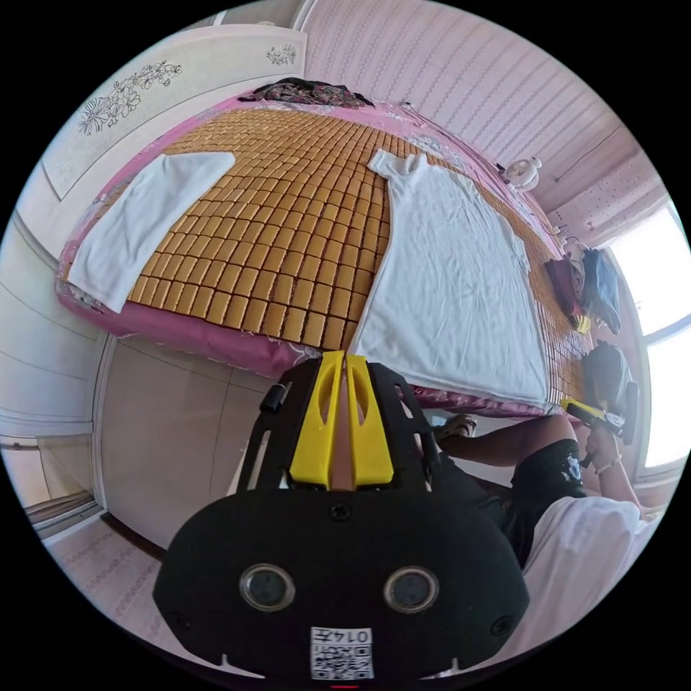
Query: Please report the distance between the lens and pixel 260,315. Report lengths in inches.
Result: roughly 10.3 inches
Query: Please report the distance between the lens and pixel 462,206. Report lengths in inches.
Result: roughly 19.2 inches
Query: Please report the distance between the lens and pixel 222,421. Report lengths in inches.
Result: roughly 28.0 inches
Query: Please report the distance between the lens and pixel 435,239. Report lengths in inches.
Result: roughly 15.2 inches
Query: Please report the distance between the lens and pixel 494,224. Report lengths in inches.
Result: roughly 20.8 inches
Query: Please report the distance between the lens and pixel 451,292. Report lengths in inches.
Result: roughly 14.2 inches
